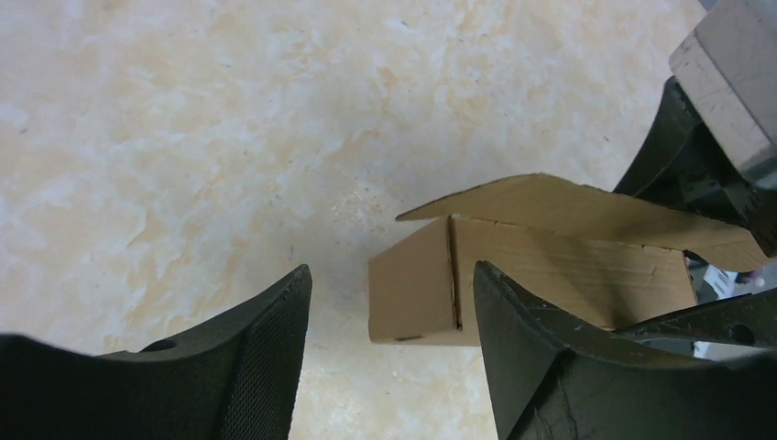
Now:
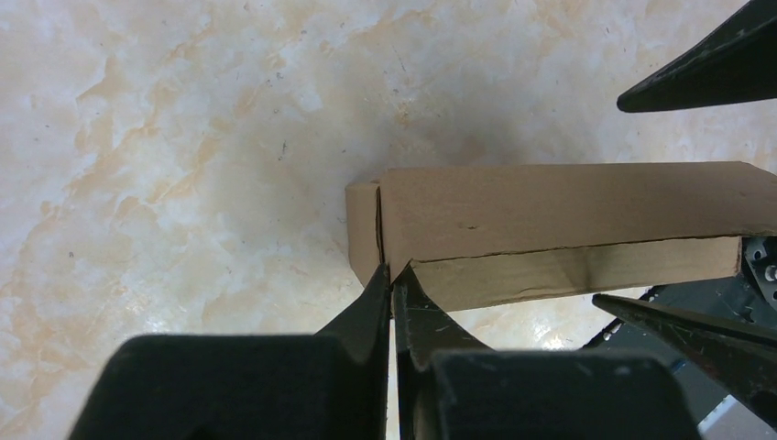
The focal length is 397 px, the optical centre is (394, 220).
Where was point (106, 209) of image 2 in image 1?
[157, 330]
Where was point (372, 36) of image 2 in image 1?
[341, 154]
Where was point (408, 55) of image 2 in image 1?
[369, 162]
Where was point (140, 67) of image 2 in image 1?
[172, 212]
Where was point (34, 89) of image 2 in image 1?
[92, 247]
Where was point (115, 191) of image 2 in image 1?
[163, 313]
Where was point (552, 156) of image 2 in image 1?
hidden
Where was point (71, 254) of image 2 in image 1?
hidden
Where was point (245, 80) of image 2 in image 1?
[253, 205]
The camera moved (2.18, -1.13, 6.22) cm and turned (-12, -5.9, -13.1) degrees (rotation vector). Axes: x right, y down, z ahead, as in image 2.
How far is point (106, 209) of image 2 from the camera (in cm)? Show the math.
Same point in image 1: (157, 330)
Lens distortion: small
With the camera's turn undone = (157, 330) rotated by (12, 5.9, 13.1) degrees = (205, 194)
Disparity in x = 205 - 106 = 99 px
Pixels from centre = 205 - 394 = -189 px
Depth = (focal length · move right - pixels from centre · move ahead) / disparity = (397 · 2.18 - (-189) · 6.22) / 99 = (865.46 - (-1175.58)) / 99 = 2041.04 / 99 = 20.6 cm
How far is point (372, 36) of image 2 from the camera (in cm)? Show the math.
Same point in image 1: (341, 154)
Lens distortion: small
With the camera's turn undone = (341, 154) rotated by (12, 5.9, 13.1) degrees = (407, 59)
Disparity in x = 407 - 372 = 35 px
Pixels from centre = 407 - 394 = 13 px
Depth = (focal length · move right - pixels from centre · move ahead) / disparity = (397 · 2.18 - 13 · 6.22) / 35 = (865.46 - 80.86) / 35 = 784.6 / 35 = 22.4 cm
